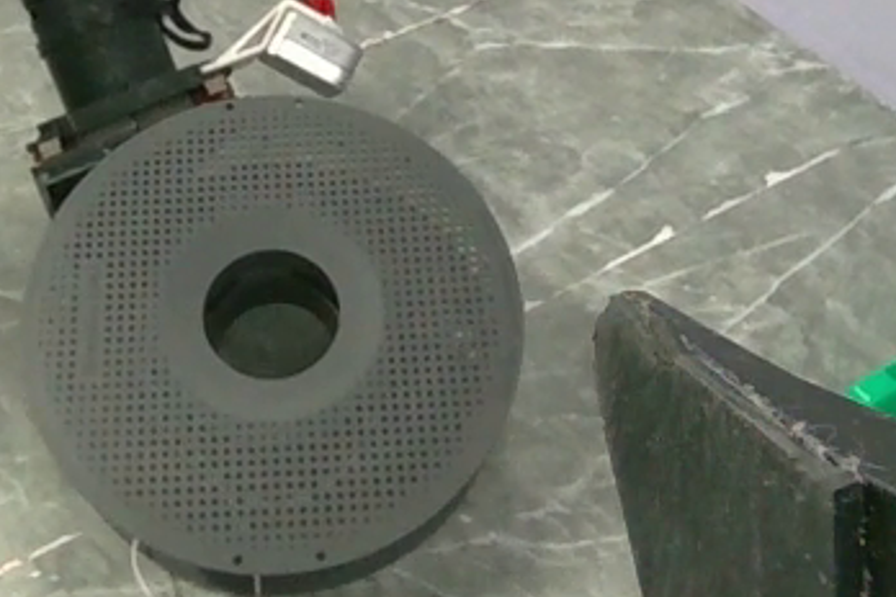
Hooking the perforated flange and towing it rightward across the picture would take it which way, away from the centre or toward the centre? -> Toward the centre
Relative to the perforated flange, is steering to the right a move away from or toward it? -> Away from
